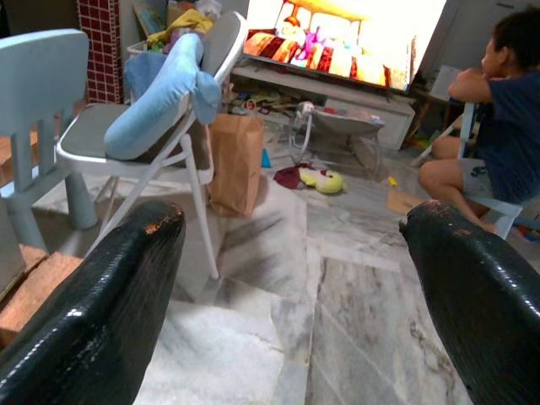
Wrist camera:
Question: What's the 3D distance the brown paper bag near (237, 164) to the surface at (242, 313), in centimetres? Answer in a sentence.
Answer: It comes to 54.6 cm.

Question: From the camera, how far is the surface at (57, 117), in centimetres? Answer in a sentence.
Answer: The depth is 91.8 cm.

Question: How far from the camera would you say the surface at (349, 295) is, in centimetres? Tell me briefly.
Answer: 116.7 cm, roughly.

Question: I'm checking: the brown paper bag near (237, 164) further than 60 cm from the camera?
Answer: yep

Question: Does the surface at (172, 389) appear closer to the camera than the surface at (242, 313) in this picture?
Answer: yep

